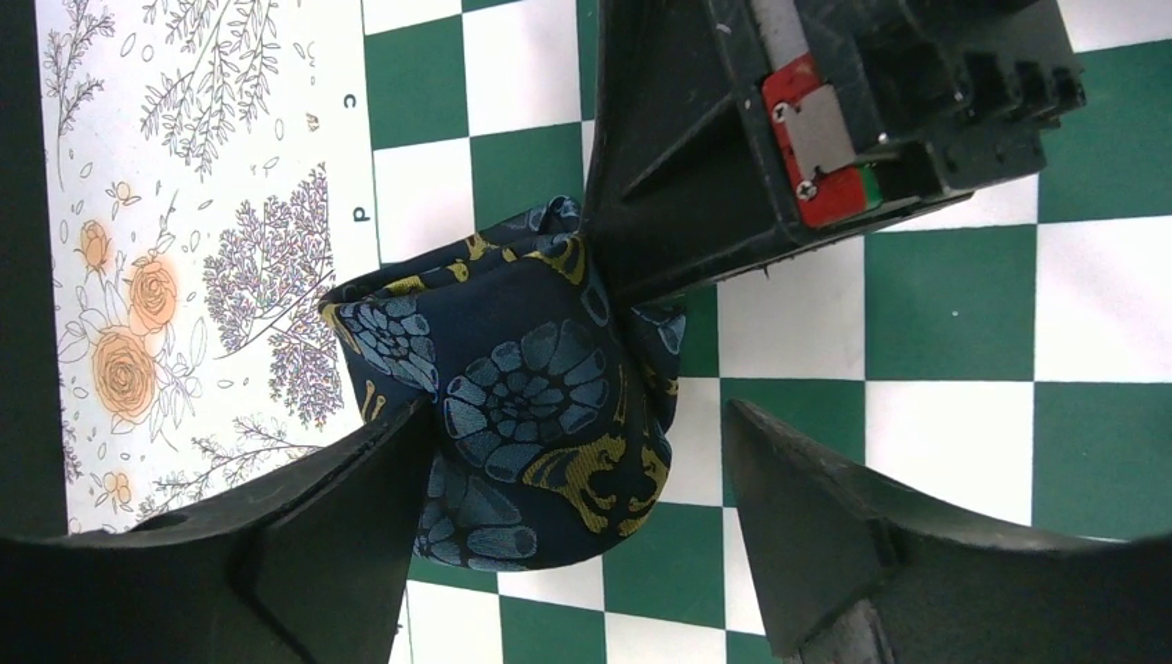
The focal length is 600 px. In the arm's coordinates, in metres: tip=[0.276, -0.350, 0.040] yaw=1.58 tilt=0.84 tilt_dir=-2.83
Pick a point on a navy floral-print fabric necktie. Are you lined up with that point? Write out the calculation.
Navy floral-print fabric necktie: pixel (481, 325)
Spot straight below the gripper: (580, 413)
Gap right in the picture ≈ -0.011 m
Gap up in the picture ≈ 0.023 m
Picture right, in the arm's axes = (cos(yaw), sin(yaw)) = (cos(1.58), sin(1.58)) = (-0.009, 1.000)
Picture up, in the arm's axes = (-sin(yaw), cos(yaw)) = (-1.000, -0.009)
Move = gap right × picture right + gap up × picture up = -0.011 × (-0.009, 1.000) + 0.023 × (-1.000, -0.009) = (-0.023, -0.011) m
Target = tip + move = (0.276, -0.350) + (-0.023, -0.011) = (0.253, -0.361) m
Distance to move = √((-0.023)² + (-0.011)²) = 0.025 m
Lined up (within 0.02 m)? 0.025 ≥ 0.02, so no
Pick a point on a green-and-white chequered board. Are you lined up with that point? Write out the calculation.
Green-and-white chequered board: pixel (954, 345)
Spot straight below the gripper: (580, 413)
Gap right in the picture ≈ 0.088 m
Gap up in the picture ≈ 0.018 m
Picture right, in the arm's axes = (cos(yaw), sin(yaw)) = (cos(1.58), sin(1.58)) = (-0.009, 1.000)
Picture up, in the arm's axes = (-sin(yaw), cos(yaw)) = (-1.000, -0.009)
Move = gap right × picture right + gap up × picture up = 0.088 × (-0.009, 1.000) + 0.018 × (-1.000, -0.009) = (-0.019, 0.088) m
Target = tip + move = (0.276, -0.350) + (-0.019, 0.088) = (0.257, -0.262) m
Distance to move = √((-0.019)² + 0.088²) = 0.090 m
Lined up (within 0.02 m)? 0.090 ≥ 0.02, so no
